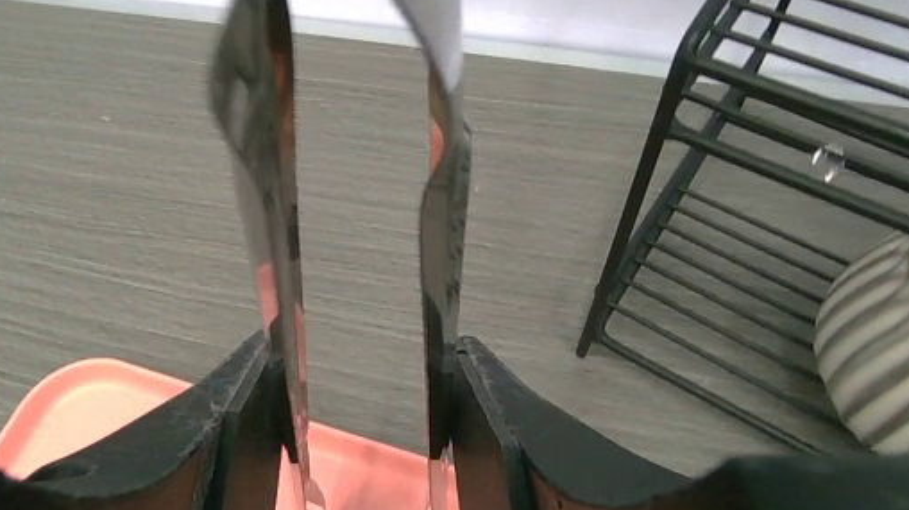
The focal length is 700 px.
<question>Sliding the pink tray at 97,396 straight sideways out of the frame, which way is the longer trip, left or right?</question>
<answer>right</answer>
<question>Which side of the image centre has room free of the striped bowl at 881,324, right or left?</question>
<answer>left</answer>
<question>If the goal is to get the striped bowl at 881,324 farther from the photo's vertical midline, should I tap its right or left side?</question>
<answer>left</answer>
